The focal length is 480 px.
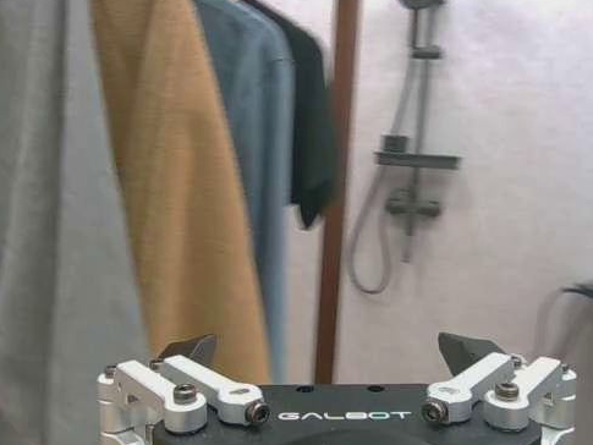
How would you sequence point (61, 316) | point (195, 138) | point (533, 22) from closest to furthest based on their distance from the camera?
point (61, 316), point (195, 138), point (533, 22)

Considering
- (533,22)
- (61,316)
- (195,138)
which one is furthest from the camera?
(533,22)

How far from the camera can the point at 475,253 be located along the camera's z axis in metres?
1.689

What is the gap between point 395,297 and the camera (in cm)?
177.8

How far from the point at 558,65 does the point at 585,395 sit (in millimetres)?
1100

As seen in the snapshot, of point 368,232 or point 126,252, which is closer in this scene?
point 126,252

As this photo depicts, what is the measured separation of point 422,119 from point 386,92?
0.167 meters

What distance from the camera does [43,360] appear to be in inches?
10.82

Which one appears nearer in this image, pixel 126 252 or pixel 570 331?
pixel 126 252

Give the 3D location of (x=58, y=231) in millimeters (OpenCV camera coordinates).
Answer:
(-132, 5, 270)

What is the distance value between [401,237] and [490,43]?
0.727 m

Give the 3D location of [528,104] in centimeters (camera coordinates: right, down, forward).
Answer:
(77.8, -39.5, 160.9)

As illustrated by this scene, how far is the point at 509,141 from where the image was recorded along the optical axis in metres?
1.634

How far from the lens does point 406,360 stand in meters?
1.783

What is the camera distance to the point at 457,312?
1.719 m

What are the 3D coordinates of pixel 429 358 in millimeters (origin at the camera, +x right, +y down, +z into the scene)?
(489, 501, 1756)

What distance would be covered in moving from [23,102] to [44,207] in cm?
7.5

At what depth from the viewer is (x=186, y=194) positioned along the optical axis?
0.324 metres

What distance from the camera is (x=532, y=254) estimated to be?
1.637 meters

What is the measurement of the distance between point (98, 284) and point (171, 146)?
4.08 inches

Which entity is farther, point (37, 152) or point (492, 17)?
point (492, 17)

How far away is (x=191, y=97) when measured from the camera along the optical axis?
0.325 m

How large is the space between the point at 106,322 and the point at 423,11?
5.503ft
